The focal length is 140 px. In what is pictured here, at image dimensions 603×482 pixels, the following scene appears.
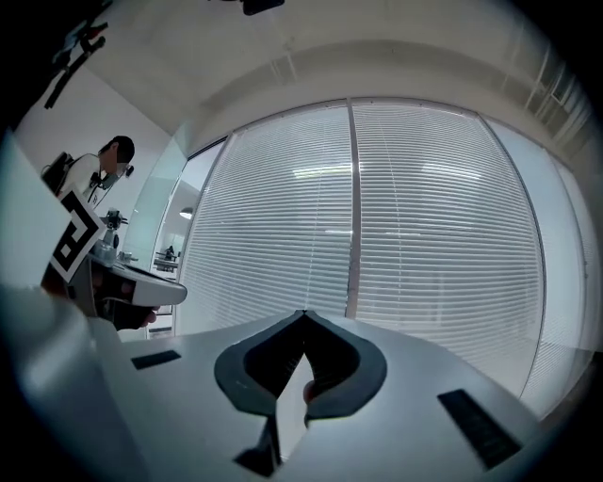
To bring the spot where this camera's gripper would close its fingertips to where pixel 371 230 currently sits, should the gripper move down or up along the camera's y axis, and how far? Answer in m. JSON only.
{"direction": "up", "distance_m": 0.080}

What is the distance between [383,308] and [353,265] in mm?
141

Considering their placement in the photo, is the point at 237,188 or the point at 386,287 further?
the point at 237,188

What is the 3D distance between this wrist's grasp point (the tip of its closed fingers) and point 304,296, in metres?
0.304

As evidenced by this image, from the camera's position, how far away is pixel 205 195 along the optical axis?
24.87 inches

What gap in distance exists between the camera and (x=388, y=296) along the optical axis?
332 mm

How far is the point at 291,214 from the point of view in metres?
0.481

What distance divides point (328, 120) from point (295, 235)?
65.5cm

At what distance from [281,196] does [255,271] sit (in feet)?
0.934

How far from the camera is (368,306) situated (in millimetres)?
334

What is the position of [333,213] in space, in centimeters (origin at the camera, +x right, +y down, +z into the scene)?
(9.7, -8.4, 44.6)

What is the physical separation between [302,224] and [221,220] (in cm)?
35.3

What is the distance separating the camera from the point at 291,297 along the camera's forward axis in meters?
0.398

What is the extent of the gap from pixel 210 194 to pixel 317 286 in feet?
2.173

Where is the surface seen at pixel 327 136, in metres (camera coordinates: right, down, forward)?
(0.113, -0.478, 0.568)

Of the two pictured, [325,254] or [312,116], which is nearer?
[325,254]

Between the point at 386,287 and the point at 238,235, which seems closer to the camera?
the point at 386,287

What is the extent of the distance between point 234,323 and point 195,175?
34.46 inches

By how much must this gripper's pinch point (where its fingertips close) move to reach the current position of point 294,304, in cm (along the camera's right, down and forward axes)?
(-1.7, 13.5, 28.2)

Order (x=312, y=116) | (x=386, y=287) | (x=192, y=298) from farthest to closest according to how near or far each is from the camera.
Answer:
(x=312, y=116), (x=192, y=298), (x=386, y=287)

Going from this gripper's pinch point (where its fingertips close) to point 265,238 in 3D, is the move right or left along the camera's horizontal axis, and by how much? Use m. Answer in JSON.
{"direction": "left", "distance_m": 0.122}

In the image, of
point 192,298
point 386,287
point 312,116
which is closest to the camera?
point 386,287

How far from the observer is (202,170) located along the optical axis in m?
0.721

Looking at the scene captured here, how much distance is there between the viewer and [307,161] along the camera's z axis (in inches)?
21.23

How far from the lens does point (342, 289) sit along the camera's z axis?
14.54 inches

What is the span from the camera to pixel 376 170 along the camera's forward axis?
45.3cm

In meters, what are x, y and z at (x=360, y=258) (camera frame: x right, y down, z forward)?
(0.158, 0.053, 0.374)
